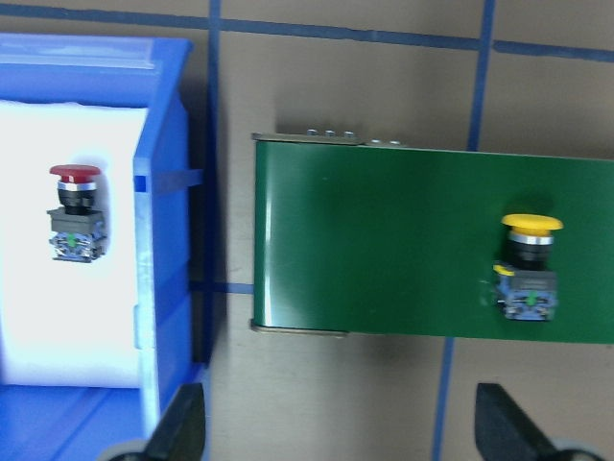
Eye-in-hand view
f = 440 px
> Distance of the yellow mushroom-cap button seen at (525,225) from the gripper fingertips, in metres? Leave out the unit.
0.243
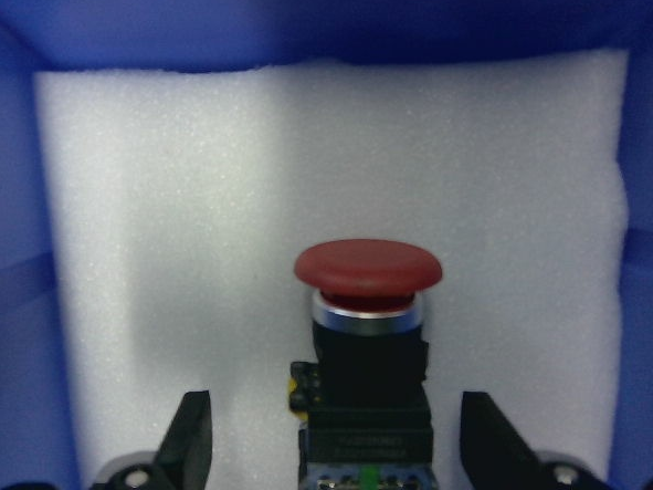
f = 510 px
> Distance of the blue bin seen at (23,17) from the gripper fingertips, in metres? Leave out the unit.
0.142
